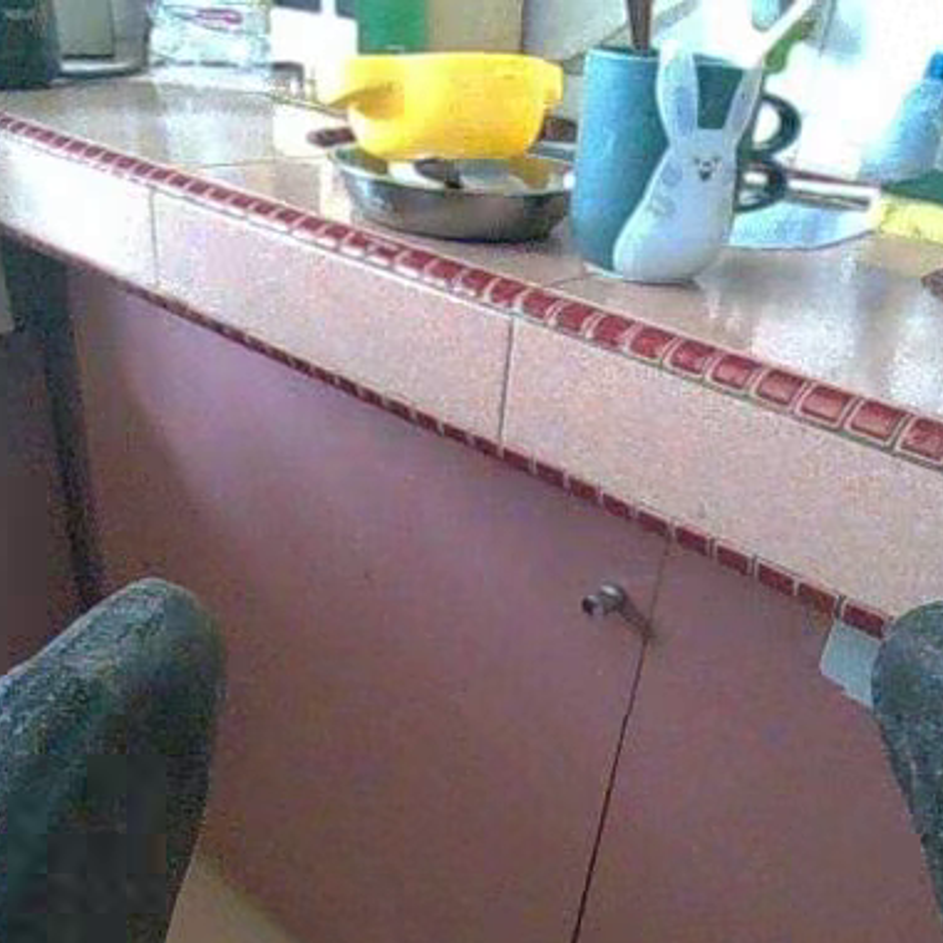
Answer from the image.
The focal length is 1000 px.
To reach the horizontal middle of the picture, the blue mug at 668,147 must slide left.
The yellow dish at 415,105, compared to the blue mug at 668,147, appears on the left side in the image.
